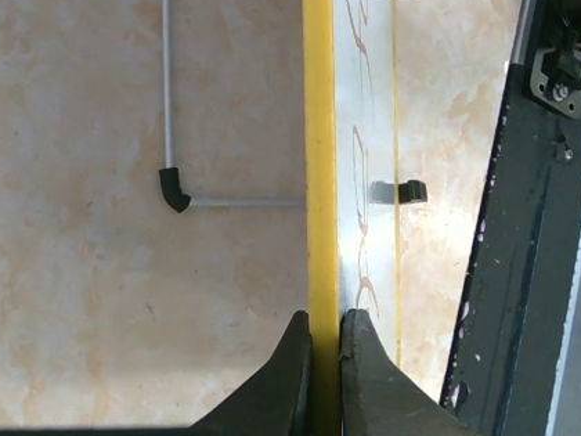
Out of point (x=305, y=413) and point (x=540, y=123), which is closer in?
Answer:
Point (x=305, y=413)
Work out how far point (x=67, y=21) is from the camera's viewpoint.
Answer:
Approx. 32.5 cm
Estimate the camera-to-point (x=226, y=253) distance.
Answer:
Approx. 36.1 cm
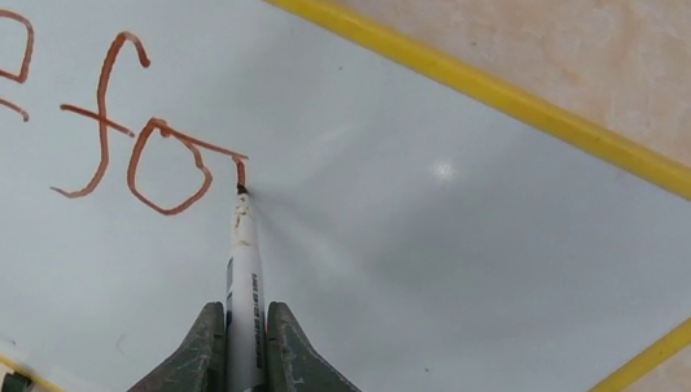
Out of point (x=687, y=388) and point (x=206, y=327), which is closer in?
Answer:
Point (x=206, y=327)
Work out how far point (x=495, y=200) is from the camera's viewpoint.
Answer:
Approx. 17.5 cm
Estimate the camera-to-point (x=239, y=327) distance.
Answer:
Approx. 11.9 cm
